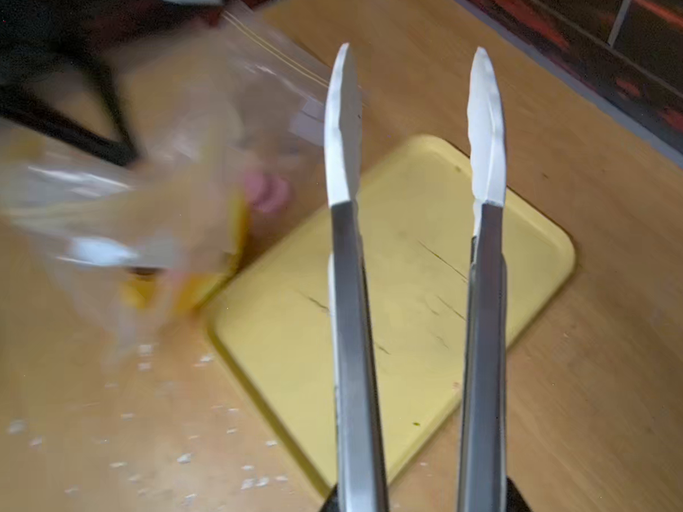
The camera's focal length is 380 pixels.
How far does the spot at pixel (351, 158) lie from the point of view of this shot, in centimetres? 11.7 cm
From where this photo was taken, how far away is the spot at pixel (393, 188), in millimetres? 416 mm
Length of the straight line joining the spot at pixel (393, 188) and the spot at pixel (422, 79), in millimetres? 170 mm
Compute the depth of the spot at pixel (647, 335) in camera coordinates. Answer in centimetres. 29.0 cm
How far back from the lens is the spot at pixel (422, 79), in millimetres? 493 mm
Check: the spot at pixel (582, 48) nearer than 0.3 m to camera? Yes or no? no
